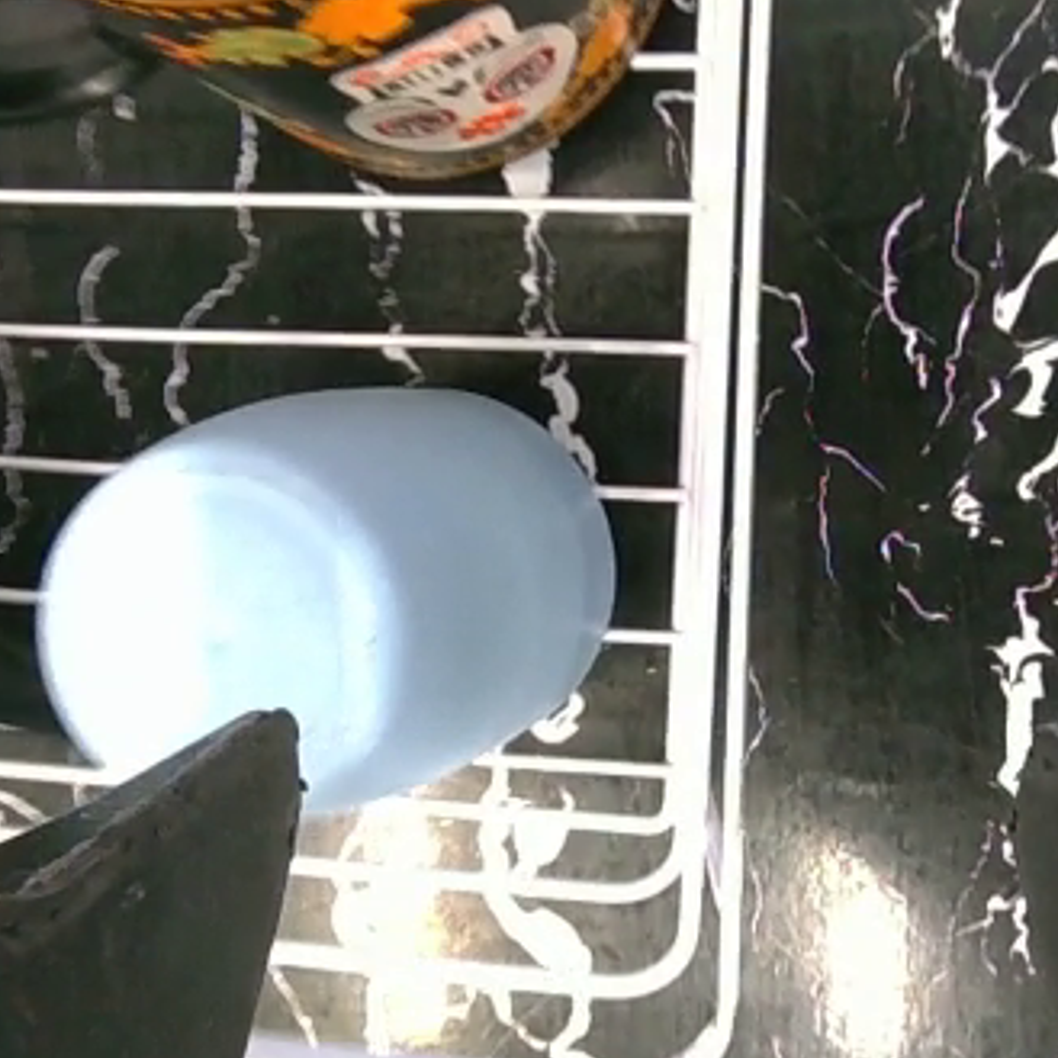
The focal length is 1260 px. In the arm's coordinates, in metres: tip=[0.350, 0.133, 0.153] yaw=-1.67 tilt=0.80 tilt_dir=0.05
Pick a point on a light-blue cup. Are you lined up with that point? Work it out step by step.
Light-blue cup: at (377, 564)
Going straight down, the gripper lands at: (745, 627)
Error right in the image ≈ -0.039 m
Error up in the image ≈ 0.022 m
Image right, in the arm's axes = (cos(yaw), sin(yaw)) = (cos(-1.67), sin(-1.67)) = (-0.099, -0.995)
Image up, in the arm's axes = (-sin(yaw), cos(yaw)) = (0.995, -0.099)
Move = error right × image right + error up × image up = -0.039 × (-0.099, -0.995) + 0.022 × (0.995, -0.099) = (0.026, 0.037) m
New position = tip + move = (0.350, 0.133) + (0.026, 0.037) = (0.376, 0.170) m
Length of the move = √(0.026² + 0.037²) = 0.045 m
Lined up (within 0.02 m)? 0.045 ≥ 0.02, so no
